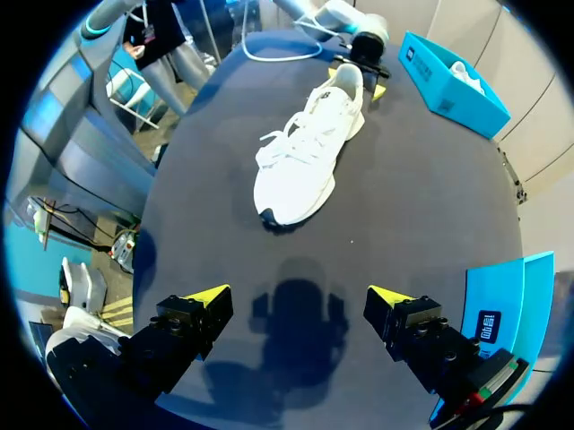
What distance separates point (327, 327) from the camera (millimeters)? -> 235 mm
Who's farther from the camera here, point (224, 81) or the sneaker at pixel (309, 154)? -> point (224, 81)
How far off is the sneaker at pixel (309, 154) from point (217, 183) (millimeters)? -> 173 mm
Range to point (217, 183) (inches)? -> 11.9 in
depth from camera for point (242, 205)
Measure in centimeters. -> 28.9 cm
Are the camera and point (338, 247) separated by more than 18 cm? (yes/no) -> yes
